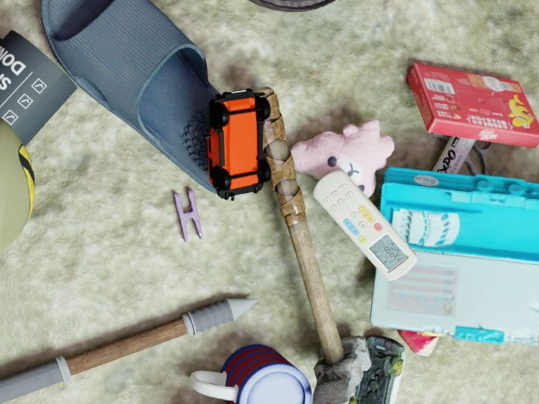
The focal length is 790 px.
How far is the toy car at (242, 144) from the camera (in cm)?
71.5
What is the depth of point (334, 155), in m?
0.777
